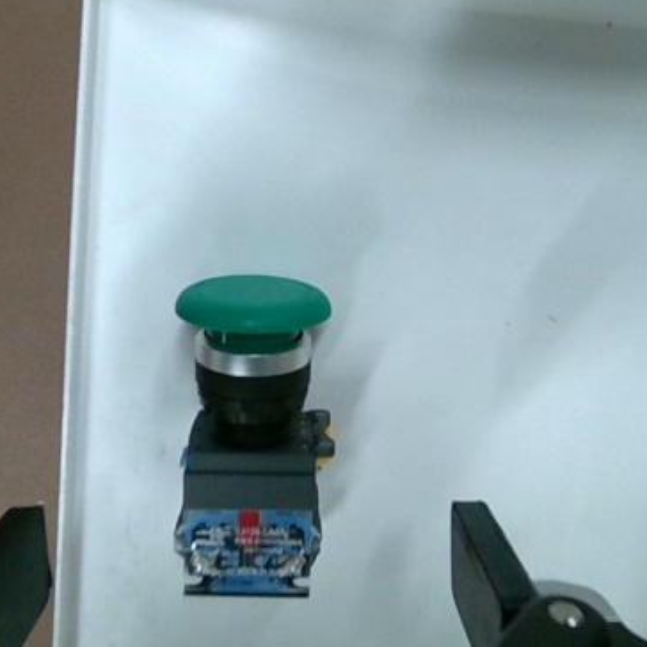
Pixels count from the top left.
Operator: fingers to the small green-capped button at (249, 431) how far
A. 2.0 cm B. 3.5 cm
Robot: A. 2.0 cm
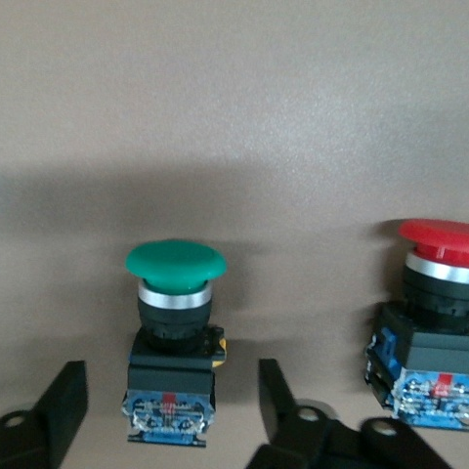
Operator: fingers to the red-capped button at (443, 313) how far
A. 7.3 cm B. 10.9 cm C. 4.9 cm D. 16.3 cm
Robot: B. 10.9 cm
